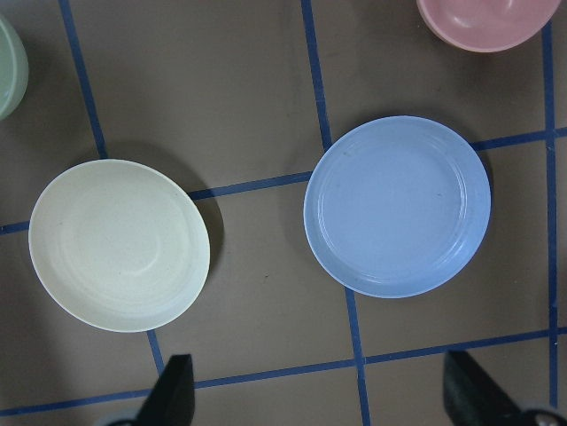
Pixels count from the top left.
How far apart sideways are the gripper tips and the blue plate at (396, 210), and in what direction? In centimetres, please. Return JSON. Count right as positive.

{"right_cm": 11.3}

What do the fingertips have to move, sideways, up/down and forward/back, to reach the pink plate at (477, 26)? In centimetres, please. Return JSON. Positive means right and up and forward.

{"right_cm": 18.0, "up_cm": 22.2, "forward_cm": 27.1}

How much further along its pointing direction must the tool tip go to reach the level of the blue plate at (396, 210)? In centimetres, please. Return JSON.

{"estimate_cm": 31.0}

